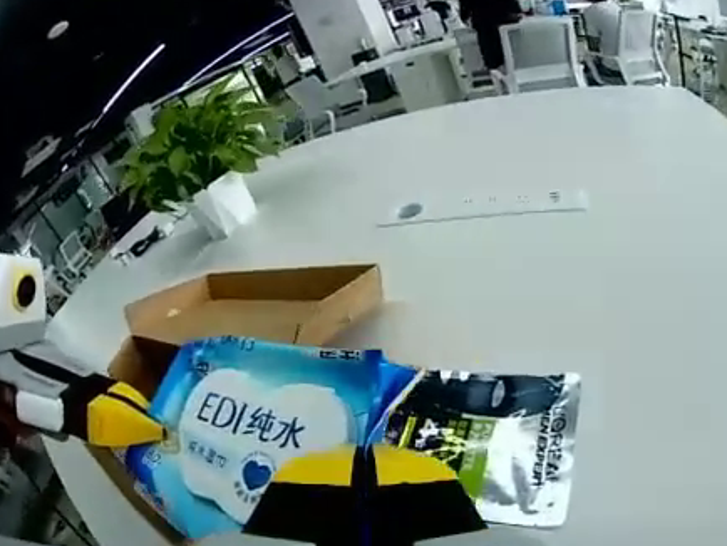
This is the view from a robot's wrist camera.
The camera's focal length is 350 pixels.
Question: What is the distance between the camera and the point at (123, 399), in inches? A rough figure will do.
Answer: 7

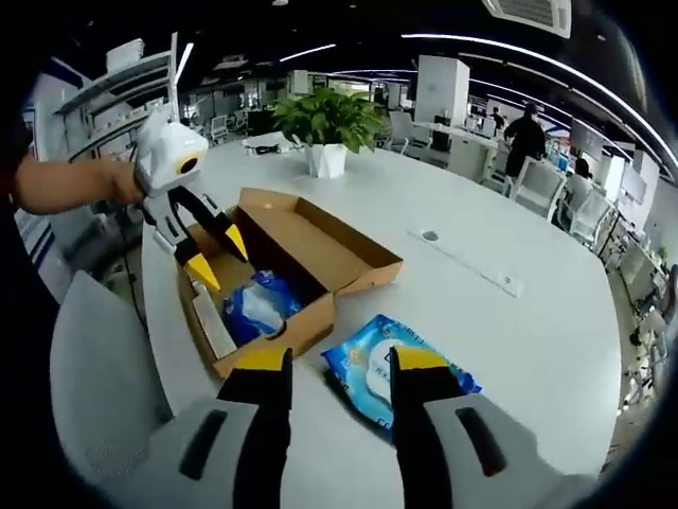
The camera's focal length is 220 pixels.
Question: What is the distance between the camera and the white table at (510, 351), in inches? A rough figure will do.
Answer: 10

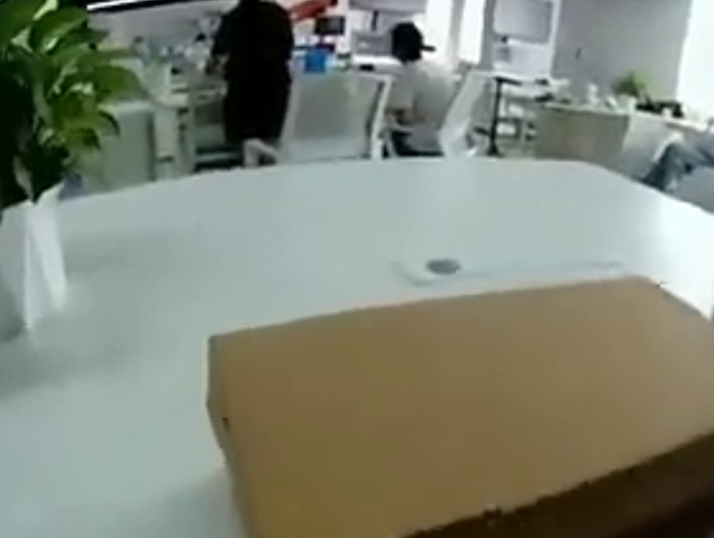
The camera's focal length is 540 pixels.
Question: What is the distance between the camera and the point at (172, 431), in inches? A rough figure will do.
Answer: 14

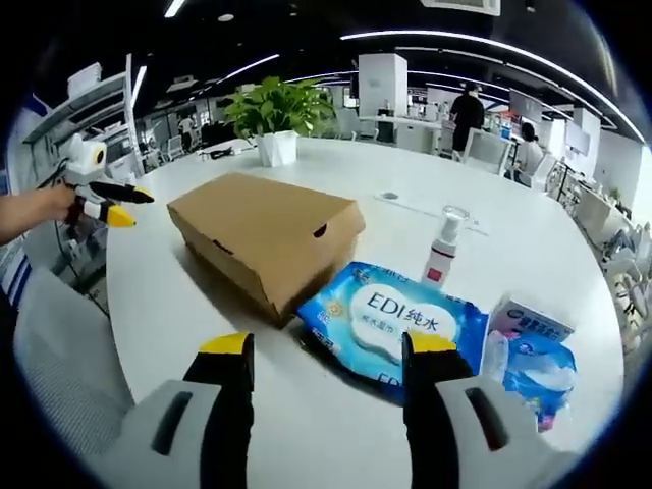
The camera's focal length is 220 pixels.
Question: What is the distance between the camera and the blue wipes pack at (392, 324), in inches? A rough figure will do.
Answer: 7

